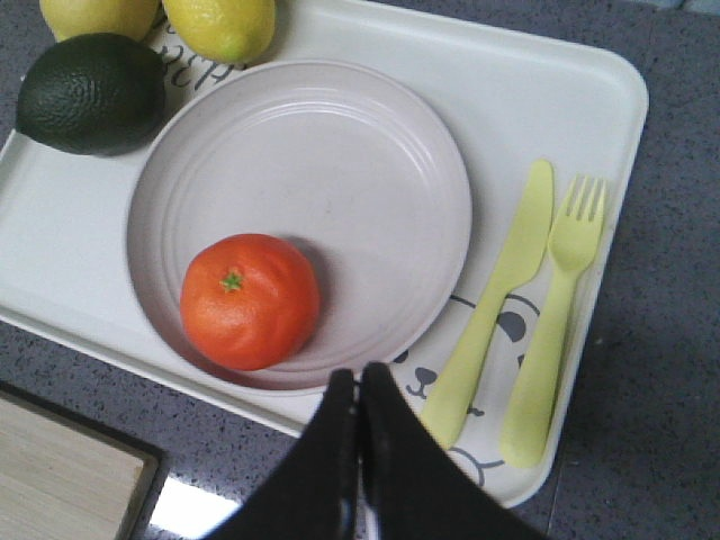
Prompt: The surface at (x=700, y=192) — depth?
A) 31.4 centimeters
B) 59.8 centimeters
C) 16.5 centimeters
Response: A

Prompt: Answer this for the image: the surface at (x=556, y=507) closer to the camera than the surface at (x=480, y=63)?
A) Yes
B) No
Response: A

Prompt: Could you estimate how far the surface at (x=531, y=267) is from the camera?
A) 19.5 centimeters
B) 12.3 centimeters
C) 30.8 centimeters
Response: C

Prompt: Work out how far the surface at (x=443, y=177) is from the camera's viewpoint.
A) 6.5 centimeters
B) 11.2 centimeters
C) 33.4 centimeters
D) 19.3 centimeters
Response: C

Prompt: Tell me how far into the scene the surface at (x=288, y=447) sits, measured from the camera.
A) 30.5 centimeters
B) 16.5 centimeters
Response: A

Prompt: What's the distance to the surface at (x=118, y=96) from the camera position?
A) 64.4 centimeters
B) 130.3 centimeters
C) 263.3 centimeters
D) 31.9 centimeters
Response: D

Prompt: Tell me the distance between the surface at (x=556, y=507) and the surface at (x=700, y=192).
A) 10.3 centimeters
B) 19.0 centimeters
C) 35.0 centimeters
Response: B

